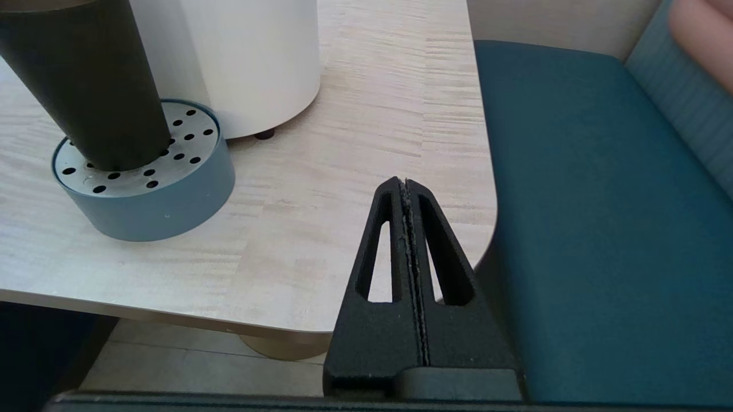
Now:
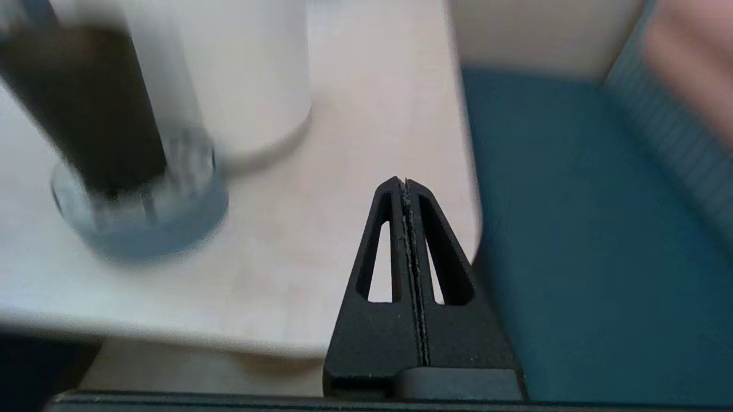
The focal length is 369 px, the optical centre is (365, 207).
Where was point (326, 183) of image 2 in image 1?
[335, 161]
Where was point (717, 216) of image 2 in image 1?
out of view
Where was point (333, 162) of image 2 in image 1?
[343, 140]
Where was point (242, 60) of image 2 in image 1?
[248, 28]
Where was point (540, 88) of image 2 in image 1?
[559, 70]
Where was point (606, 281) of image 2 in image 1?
[624, 269]
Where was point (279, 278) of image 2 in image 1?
[286, 257]
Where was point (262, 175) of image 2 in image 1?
[270, 152]
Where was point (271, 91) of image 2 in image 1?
[279, 63]
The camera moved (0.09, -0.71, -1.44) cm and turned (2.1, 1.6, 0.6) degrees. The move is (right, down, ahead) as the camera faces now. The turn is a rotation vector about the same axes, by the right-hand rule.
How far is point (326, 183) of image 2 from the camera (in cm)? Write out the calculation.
In image 1: (335, 161)
Lens distortion: small
With the camera's turn undone = (335, 161) rotated by (-2.1, -1.6, -0.6) degrees = (324, 175)
Disparity in y = 175 - 183 = -8 px, too small to triangulate
Depth by eye ≈ 36.6 cm
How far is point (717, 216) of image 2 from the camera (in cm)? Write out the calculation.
In image 1: out of view, so can't triangulate
Depth by eye ≈ 79.9 cm
